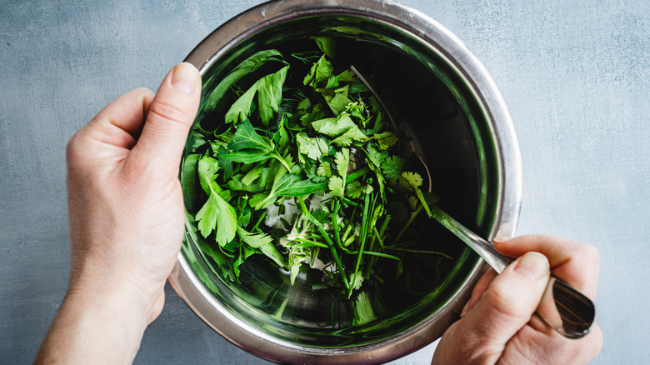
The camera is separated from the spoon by 29.1 centimeters.
